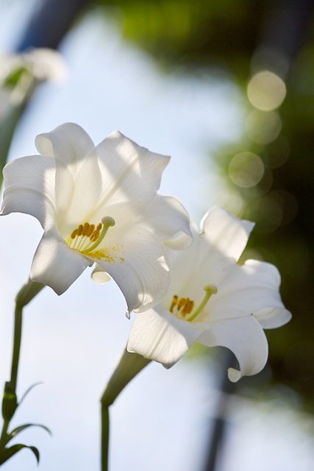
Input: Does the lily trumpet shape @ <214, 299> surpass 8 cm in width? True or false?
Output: true
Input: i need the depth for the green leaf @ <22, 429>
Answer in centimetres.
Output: Roughly 45 cm from the viewpoint.
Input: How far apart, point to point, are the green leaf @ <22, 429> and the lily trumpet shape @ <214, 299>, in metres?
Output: Best guess: 0.17 m.
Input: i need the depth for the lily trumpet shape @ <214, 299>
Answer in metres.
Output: Its depth is about 0.50 m.
